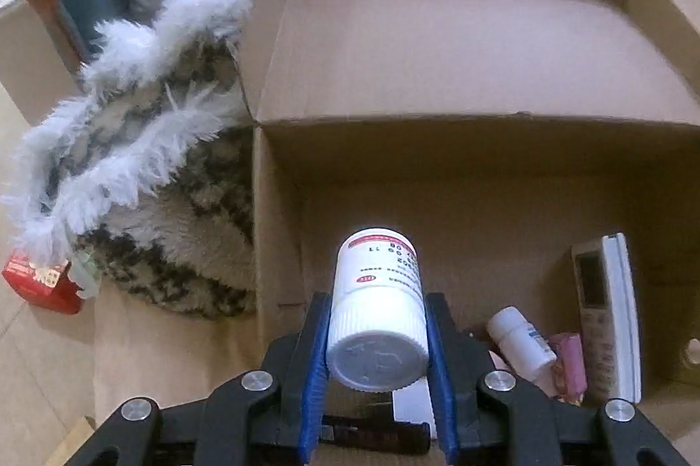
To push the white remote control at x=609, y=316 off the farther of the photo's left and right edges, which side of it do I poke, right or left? Right
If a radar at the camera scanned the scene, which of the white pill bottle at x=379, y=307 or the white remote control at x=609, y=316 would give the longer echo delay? The white remote control
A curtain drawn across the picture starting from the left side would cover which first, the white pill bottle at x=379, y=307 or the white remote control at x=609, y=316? The white pill bottle
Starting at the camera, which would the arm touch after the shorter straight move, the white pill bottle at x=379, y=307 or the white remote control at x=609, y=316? The white pill bottle
